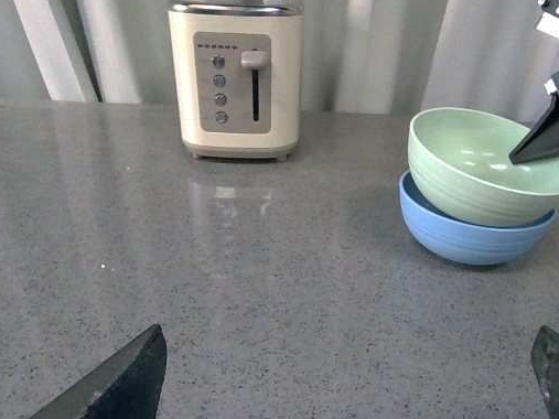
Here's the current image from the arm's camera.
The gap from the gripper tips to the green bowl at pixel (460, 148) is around 371mm.
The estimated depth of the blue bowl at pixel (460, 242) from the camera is 347mm.
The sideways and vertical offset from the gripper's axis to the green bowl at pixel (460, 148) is 143mm right and 58mm down.
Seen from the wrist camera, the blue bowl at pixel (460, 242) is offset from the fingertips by 115mm right.
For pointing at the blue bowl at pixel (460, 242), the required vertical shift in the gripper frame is down.
